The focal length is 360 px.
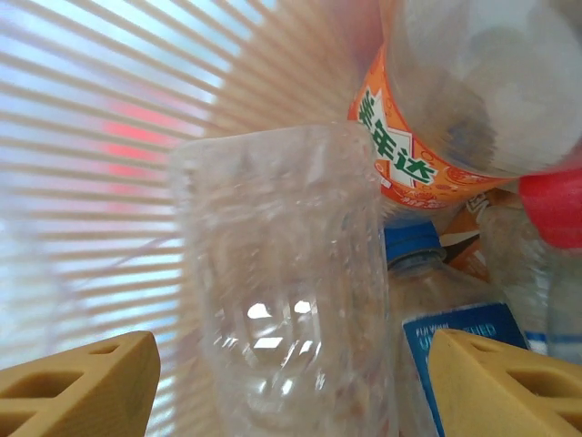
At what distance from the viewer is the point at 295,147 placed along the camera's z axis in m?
0.084

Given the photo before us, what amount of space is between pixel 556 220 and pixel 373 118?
0.055m

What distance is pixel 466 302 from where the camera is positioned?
0.130 metres

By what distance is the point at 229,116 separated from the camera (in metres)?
0.124

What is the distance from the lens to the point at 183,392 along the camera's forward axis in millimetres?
128

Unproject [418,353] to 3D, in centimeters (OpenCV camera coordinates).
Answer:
(4.3, 4.6, 12.2)

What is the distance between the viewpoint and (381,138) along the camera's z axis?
0.334 ft

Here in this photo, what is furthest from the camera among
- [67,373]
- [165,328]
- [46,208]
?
[165,328]

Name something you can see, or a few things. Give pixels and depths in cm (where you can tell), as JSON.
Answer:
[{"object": "red cap", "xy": [551, 204], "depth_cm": 9.1}, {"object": "clear bottle", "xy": [283, 291]}, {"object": "orange-labelled bottle", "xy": [428, 137], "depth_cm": 8.9}, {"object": "blue-labelled bottle", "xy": [491, 320], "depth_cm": 12.5}]

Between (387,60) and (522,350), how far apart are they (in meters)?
0.074

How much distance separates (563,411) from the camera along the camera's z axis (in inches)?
2.26

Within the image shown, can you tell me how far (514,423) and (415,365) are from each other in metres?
0.066

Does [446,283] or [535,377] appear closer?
[535,377]

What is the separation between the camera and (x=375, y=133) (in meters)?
0.103

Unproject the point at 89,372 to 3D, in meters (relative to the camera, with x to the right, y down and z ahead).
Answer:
(-0.040, 0.030, 0.069)

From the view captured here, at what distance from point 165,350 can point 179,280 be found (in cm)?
2.4

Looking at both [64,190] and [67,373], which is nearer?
[67,373]

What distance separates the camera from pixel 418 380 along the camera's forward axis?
0.121 metres
